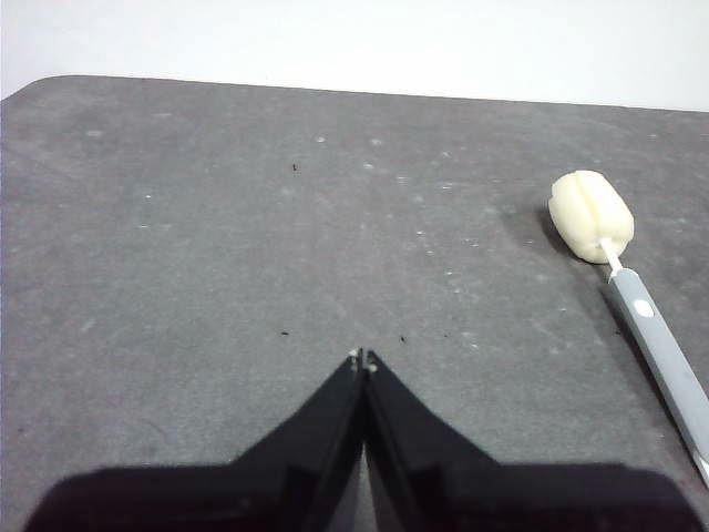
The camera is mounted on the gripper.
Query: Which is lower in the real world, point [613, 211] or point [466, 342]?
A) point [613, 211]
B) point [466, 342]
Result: B
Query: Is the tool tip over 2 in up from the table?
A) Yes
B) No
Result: A
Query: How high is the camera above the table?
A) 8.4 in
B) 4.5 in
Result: A
